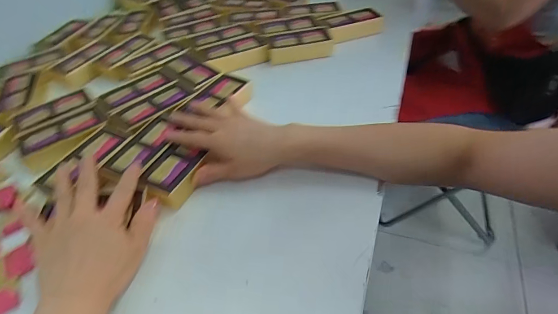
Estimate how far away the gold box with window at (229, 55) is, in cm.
59.8
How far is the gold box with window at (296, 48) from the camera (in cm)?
61.9
